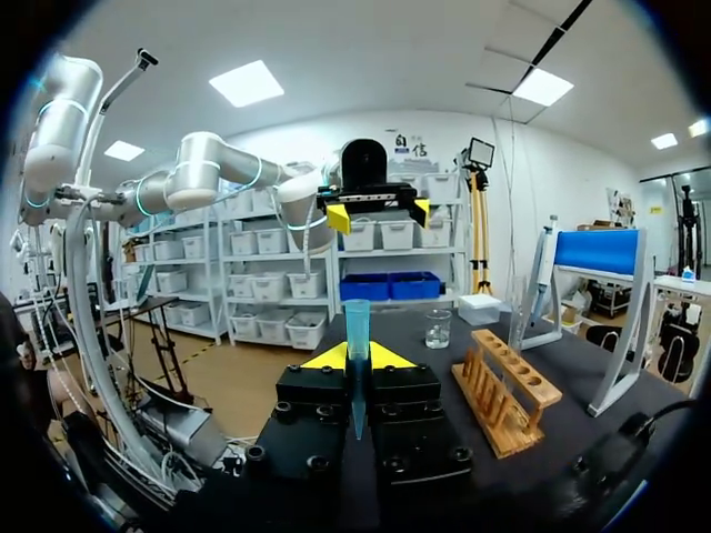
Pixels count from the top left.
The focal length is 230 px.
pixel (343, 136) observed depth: 246.8 cm
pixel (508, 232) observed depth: 233.8 cm
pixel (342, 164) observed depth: 31.9 cm
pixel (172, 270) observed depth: 259.2 cm
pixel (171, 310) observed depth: 224.4 cm
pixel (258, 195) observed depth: 203.3 cm
